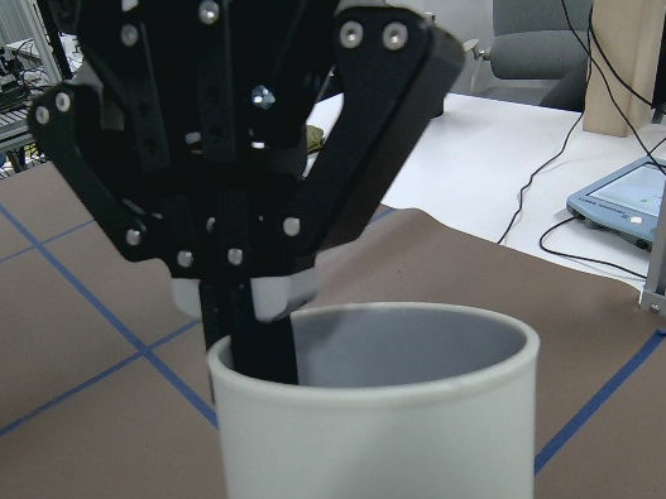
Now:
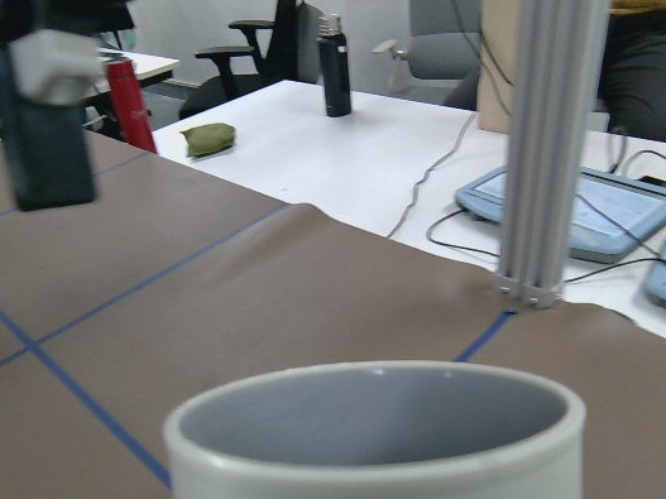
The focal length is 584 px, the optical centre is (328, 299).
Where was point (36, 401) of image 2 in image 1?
[153, 409]
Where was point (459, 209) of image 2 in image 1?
[572, 216]
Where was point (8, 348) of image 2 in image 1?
[122, 352]
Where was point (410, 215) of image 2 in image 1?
[517, 222]
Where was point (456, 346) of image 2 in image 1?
[605, 369]
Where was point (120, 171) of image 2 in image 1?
hidden
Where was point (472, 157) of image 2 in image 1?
[579, 160]
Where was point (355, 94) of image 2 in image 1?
[446, 95]
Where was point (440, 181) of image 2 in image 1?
[547, 186]
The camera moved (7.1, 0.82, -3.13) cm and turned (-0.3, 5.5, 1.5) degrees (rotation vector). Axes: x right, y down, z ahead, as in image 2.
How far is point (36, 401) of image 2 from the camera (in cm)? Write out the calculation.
In image 1: (153, 409)
Lens distortion: small
Corrected for the turn = (153, 409) rotated by (0.3, -5.5, -1.5) degrees = (93, 415)
Disparity in x = 93 - 36 = 57 px
Pixels from centre = 93 - 328 = -235 px
Depth = (focal length * move right - pixels from centre * move ahead) / disparity = (584 * 7.1 - (-235) * (-3.13)) / 57 = (4146.4 - 735.55) / 57 = 3410.85 / 57 = 59.8 cm
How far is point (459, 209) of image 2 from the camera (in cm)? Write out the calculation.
In image 1: (572, 216)
Lens distortion: small
Corrected for the turn = (572, 216) rotated by (0.3, -5.5, -1.5) degrees = (506, 210)
Disparity in x = 506 - 459 = 47 px
Pixels from centre = 506 - 328 = 178 px
Depth = (focal length * move right - pixels from centre * move ahead) / disparity = (584 * 7.1 - 178 * (-3.13)) / 47 = (4146.4 - (-557.14)) / 47 = 4703.54 / 47 = 100.1 cm
